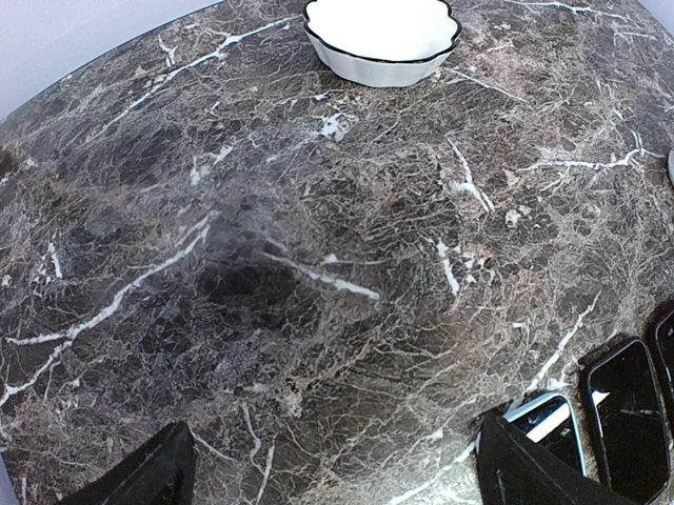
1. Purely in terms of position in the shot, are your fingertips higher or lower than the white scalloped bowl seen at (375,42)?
lower
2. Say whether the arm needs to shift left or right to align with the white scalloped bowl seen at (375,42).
right
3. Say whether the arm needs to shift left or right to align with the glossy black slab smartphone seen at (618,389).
right
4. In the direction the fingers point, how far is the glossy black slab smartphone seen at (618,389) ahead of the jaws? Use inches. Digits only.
3
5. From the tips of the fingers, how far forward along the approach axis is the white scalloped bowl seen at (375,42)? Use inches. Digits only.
12
